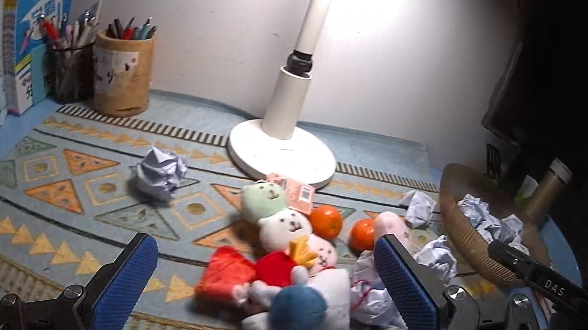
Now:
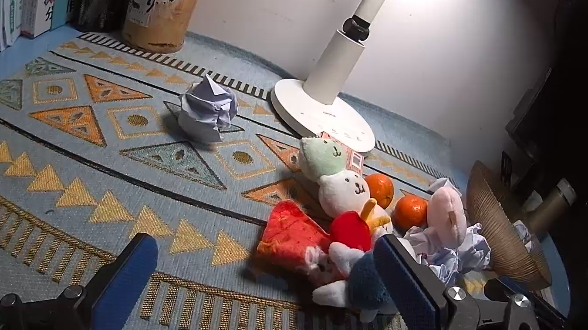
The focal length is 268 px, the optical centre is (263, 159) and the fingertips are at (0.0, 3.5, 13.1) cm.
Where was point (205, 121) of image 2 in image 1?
[157, 184]
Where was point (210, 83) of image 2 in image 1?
[156, 152]
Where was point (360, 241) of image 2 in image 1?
[283, 277]
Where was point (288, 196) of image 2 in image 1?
[235, 238]
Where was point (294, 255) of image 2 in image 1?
[222, 293]
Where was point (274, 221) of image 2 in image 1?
[213, 264]
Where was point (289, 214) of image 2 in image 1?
[228, 256]
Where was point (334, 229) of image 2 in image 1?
[259, 269]
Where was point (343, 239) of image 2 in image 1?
[265, 277]
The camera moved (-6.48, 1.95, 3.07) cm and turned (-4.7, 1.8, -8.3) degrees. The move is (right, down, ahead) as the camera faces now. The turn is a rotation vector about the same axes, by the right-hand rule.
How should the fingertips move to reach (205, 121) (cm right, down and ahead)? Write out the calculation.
Same point in image 1: (157, 184)
Lens distortion: too large to triangulate
Estimated depth ≈ 21.0 cm
Right of the camera = (x - centre x) · depth / focal length = (205 - 263) · 21.0 / 268 = -4.5 cm
Down from the camera = (y - centre y) · depth / focal length = (121 - 159) · 21.0 / 268 = -3.0 cm
From the fingertips = (right, down, depth) - fingertips = (-4.5, -3.0, 21.0) - (0.0, 3.5, 13.1) = (-4.5, -6.5, 7.9) cm
Is that point where the fingertips would close? no
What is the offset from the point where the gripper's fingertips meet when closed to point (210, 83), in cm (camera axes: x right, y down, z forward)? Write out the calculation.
Same point in image 1: (156, 152)
Lens distortion: too large to triangulate
Estimated depth ≈ 20.7 cm
Right of the camera ≈ -4.2 cm
Down from the camera ≈ -6.1 cm
From the fingertips = (right, down, depth) - fingertips = (-4.2, -6.1, 20.7) - (0.0, 3.5, 13.1) = (-4.2, -9.6, 7.6) cm
Is that point where the fingertips would close? no
